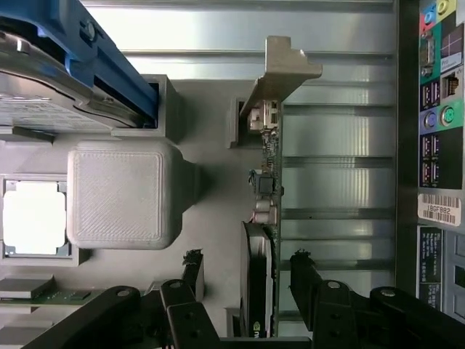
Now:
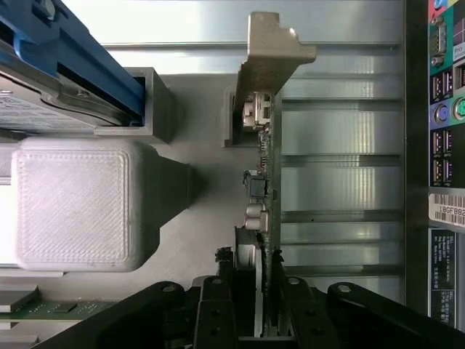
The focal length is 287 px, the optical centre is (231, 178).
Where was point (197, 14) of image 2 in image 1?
[205, 24]
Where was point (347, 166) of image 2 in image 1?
[343, 167]
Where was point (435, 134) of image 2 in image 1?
[424, 138]
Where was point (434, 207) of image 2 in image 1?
[422, 206]
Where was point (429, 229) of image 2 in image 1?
[417, 226]
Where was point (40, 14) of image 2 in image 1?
[84, 36]
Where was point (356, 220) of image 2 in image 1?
[351, 218]
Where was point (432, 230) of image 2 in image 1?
[421, 227]
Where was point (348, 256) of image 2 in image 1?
[343, 251]
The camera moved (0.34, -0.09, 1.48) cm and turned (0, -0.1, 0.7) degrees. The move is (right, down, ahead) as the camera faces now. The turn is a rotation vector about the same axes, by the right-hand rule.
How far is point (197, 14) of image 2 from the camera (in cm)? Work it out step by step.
Same point in image 1: (205, 24)
Lens distortion: small
Without the rotation = (205, 24) rotated by (0, 0.1, -0.7) degrees = (204, 24)
Shift in y = 24 - 14 = 10 px
Pixels from centre = 24 - 178 = -154 px
Depth = (focal length * move down - pixels from centre * move ahead) / shift = (287 * (-0.09) - (-154) * 1.48) / 10 = (-25.83 - (-227.92)) / 10 = 202.09 / 10 = 20.2 cm
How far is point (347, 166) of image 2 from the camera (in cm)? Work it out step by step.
Same point in image 1: (343, 167)
Lens distortion: small
Without the rotation = (343, 167) rotated by (0, 0.1, -0.7) degrees = (343, 166)
Shift in x = 343 - 347 = -4 px, too small to triangulate
Depth by eye ≈ 20.2 cm
